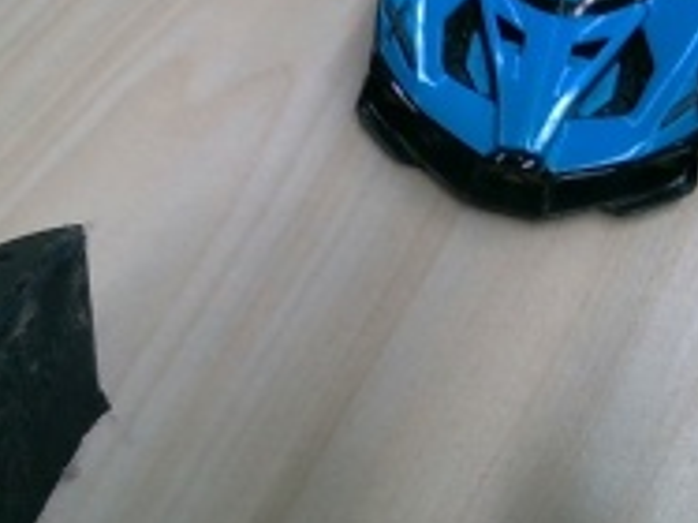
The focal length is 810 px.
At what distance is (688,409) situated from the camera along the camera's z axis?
140 millimetres

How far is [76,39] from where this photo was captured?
0.178 m

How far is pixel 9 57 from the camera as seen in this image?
17.6 centimetres

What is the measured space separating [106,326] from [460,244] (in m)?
0.067

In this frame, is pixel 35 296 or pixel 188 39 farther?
pixel 188 39

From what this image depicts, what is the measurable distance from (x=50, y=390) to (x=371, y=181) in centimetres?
9.0

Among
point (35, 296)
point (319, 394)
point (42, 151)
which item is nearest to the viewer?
point (35, 296)

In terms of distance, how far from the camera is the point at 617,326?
146mm

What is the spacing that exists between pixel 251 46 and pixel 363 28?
0.025m

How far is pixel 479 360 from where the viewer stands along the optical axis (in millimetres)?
144

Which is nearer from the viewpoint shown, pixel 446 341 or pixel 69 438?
pixel 69 438

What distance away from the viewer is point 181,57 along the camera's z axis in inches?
6.89

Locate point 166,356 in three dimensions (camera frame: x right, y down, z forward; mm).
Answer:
(-33, 17, 146)

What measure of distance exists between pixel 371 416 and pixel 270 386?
0.060 feet

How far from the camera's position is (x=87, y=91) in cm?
17.2

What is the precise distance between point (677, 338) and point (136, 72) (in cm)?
12.1

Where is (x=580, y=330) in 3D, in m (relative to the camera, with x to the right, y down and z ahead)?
(0.041, 0.012, 0.146)

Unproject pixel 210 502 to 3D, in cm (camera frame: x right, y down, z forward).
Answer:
(-2.3, 3.9, 13.5)

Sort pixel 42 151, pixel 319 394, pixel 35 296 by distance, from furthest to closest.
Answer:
pixel 42 151, pixel 319 394, pixel 35 296

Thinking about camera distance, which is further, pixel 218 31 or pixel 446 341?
pixel 218 31

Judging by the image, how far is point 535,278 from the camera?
5.93 inches

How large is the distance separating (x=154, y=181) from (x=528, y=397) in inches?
3.25

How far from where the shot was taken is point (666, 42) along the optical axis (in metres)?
0.145
